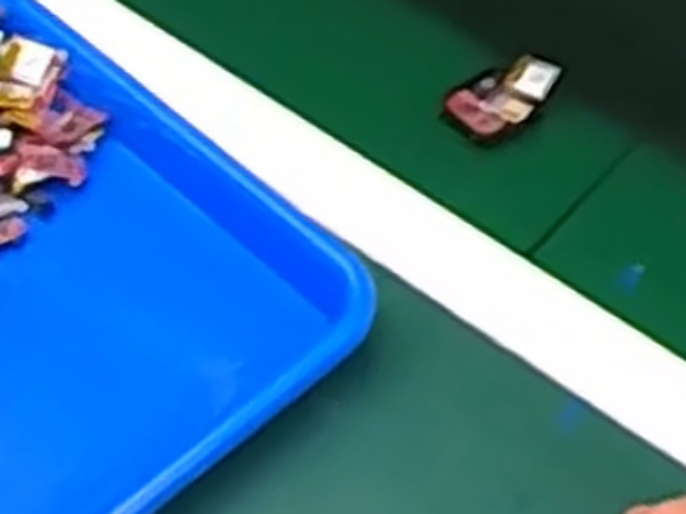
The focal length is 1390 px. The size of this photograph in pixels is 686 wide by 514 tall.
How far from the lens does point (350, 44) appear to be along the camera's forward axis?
68.7 centimetres

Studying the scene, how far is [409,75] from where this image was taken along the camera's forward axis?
0.670 metres

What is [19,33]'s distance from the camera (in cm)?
65.6

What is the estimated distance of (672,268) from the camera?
60.8cm

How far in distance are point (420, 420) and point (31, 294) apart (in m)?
0.172

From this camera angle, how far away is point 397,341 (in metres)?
0.569

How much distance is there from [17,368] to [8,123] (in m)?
0.116

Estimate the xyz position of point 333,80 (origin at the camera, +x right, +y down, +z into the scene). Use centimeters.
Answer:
(-0.4, -8.7, 68.3)

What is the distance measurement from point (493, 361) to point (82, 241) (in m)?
0.185

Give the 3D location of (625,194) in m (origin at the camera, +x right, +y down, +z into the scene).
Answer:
(0.129, -0.029, 0.624)

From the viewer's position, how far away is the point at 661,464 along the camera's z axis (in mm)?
536

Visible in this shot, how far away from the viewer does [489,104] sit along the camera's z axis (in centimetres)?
65.2

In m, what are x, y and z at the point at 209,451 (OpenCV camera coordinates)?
(-0.048, 0.071, 0.521)

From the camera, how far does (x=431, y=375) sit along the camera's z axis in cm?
56.4

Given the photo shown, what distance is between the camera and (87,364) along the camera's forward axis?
0.575m
